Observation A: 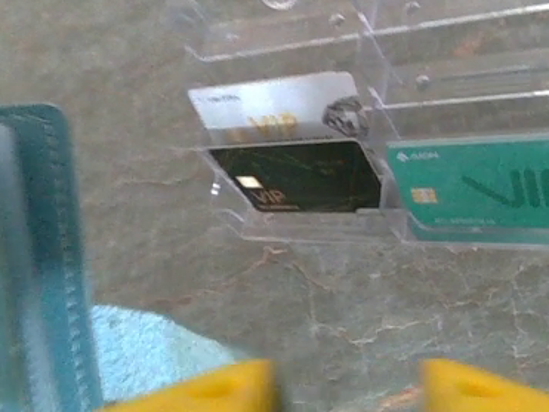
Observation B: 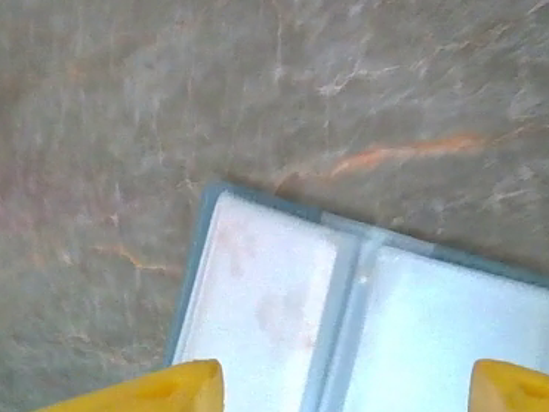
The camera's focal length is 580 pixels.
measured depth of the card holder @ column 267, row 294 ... 204 mm
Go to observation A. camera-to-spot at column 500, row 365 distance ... 232 mm
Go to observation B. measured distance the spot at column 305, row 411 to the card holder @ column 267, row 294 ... 40 mm
